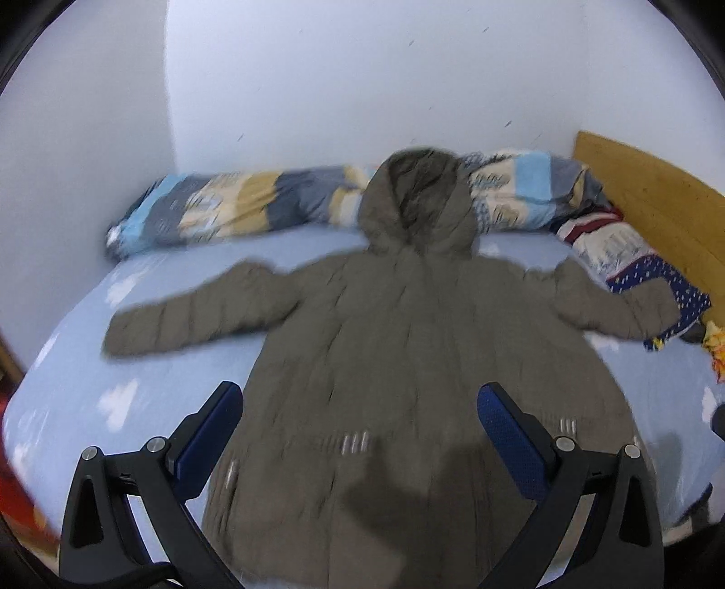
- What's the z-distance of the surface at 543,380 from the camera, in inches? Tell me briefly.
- Estimated at 11.7 inches.
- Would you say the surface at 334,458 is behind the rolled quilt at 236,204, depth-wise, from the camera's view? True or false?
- False
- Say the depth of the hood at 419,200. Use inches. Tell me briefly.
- 24.6 inches, roughly.
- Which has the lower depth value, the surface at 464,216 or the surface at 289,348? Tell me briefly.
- The surface at 289,348.
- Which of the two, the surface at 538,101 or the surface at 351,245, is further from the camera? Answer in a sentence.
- The surface at 538,101 is deeper.
